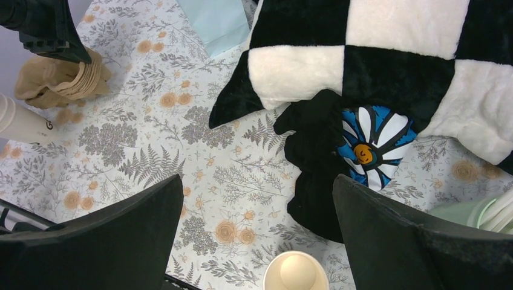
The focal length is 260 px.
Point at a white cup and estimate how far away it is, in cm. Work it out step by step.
Location: (25, 128)
Opposite edges: (16, 140), (29, 110)
Apparent size = √((29 - 16)² + (140 - 110)²) = 33 px
Actual size ≈ 6.9 cm
Depth = focal length · actual size / apparent size = 260 · 6.9 / 33 = 54.4 cm
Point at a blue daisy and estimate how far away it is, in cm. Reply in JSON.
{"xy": [380, 135], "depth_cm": 41.2}
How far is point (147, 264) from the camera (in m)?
0.102
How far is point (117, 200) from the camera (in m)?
0.550
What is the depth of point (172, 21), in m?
0.677
